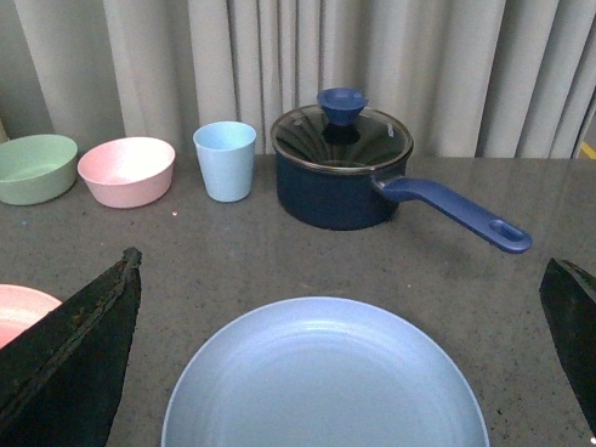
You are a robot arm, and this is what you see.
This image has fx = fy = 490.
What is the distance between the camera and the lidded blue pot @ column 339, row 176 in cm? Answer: 51.4 centimetres
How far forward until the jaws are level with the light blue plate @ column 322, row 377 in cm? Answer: 17.0 centimetres
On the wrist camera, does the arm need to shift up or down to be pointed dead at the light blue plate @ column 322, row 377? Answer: Down
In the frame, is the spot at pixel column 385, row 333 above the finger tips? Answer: No
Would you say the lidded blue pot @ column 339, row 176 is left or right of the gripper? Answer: Right
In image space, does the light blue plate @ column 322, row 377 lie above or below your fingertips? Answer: Below
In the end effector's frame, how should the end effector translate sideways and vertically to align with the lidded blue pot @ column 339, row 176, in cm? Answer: Right by 3.4 centimetres; down by 20.0 centimetres
